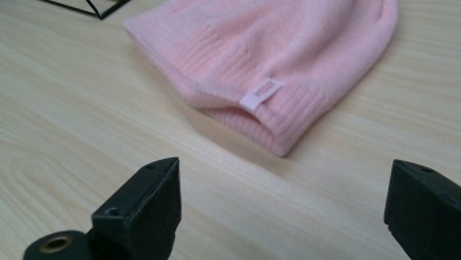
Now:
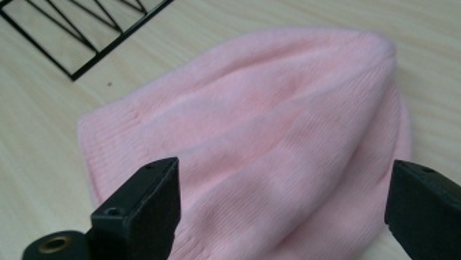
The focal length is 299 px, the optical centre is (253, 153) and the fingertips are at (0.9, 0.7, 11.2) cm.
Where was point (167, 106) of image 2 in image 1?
[200, 0]
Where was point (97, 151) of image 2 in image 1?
[147, 32]
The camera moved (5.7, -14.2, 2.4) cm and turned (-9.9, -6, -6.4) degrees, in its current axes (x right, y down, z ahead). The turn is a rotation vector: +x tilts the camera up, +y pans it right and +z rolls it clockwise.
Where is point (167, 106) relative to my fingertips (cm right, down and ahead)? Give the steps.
In image 1: (200, 0)
Lens distortion: small
Without the rotation = (200, 0) rotated by (9.9, 6, 6.4) degrees = (250, -74)
Shift in y = -74 - 106 = -180 px
Pixels from centre = -74 - 153 = -227 px
Depth = (focal length × move down - pixels from centre × move ahead) / shift = (299 × (-14.2) - (-227) × 2.4) / (-180) = (-4245.8 - (-544.8)) / (-180) = -3701 / (-180) = 20.6 cm
Right of the camera = (x - centre x) × depth / focal length = (167 - 253) × 20.6 / 299 = -5.9 cm
Down from the camera = (y - centre y) × depth / focal length = (106 - 153) × 20.6 / 299 = -3.2 cm
From the fingertips = (right, down, depth) - fingertips = (-5.9, -3.2, 20.6) - (0.9, 0.7, 11.2) = (-6.8, -3.9, 9.4) cm
Is that point where the fingertips would close? no
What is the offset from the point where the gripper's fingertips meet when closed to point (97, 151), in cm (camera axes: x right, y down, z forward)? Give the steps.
In image 1: (147, 32)
Lens distortion: small
Without the rotation = (147, 32) rotated by (9.9, 6, 6.4) degrees = (191, -39)
Shift in y = -39 - 151 = -190 px
Pixels from centre = -39 - 153 = -192 px
Depth = (focal length × move down - pixels from centre × move ahead) / shift = (299 × (-14.2) - (-192) × 2.4) / (-190) = (-4245.8 - (-460.8)) / (-190) = -3785 / (-190) = 19.9 cm
Right of the camera = (x - centre x) × depth / focal length = (97 - 253) × 19.9 / 299 = -10.4 cm
Down from the camera = (y - centre y) × depth / focal length = (151 - 153) × 19.9 / 299 = -0.1 cm
From the fingertips = (right, down, depth) - fingertips = (-10.4, -0.1, 19.9) - (0.9, 0.7, 11.2) = (-11.3, -0.8, 8.7) cm
Is that point where the fingertips would close? no
